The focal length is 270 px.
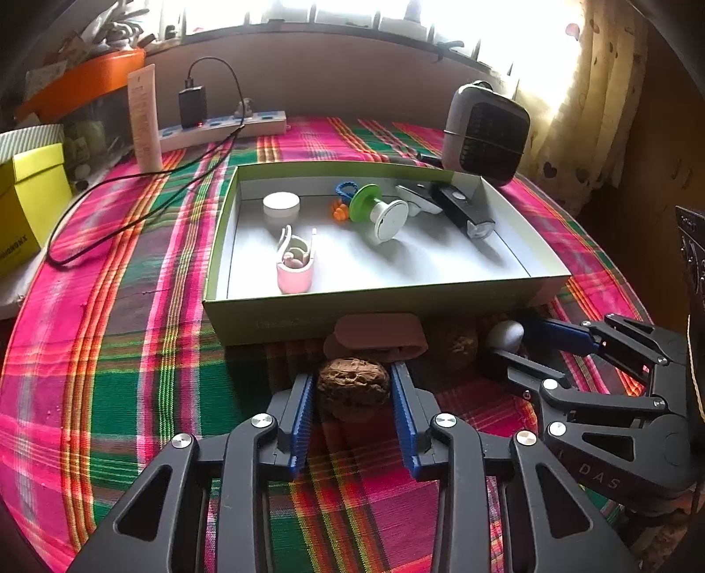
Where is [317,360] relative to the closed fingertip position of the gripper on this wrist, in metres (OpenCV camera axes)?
(-0.017, -0.005, 0.001)

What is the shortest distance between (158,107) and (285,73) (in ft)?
0.921

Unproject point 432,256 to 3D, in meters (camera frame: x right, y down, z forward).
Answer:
(0.060, -0.032, 0.194)

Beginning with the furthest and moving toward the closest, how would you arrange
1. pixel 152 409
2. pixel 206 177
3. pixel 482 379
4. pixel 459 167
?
pixel 459 167 > pixel 206 177 > pixel 482 379 > pixel 152 409

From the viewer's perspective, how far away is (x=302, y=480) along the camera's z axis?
3.73 inches

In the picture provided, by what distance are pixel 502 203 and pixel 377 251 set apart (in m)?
0.142

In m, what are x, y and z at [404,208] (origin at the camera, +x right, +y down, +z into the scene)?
(0.037, -0.065, 0.183)

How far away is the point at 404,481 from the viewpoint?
99 mm

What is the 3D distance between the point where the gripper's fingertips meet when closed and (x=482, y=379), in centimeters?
7.4

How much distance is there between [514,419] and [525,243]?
154 millimetres

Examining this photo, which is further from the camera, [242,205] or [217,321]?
[242,205]

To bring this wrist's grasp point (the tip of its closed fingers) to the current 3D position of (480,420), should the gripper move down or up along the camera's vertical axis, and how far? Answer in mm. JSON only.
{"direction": "down", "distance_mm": 28}

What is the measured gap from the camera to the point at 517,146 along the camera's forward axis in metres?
0.266

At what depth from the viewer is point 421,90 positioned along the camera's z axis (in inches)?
19.06

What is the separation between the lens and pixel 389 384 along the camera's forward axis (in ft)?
0.345

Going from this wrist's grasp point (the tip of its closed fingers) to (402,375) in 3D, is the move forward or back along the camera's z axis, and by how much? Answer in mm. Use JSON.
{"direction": "back", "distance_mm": 29}

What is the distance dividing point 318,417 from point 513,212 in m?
0.230

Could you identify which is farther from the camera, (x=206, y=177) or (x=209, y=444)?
(x=206, y=177)

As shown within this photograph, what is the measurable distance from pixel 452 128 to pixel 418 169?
0.378 feet

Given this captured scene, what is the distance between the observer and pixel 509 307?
166mm

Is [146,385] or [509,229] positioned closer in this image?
[146,385]

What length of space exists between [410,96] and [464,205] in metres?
0.482

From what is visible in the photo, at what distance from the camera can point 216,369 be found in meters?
0.120

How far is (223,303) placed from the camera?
10.2 centimetres

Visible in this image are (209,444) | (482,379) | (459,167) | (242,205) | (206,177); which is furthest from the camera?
(459,167)

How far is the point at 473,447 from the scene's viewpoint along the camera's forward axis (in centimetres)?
6.3

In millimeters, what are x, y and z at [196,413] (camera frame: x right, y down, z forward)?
(-73, 53, 105)
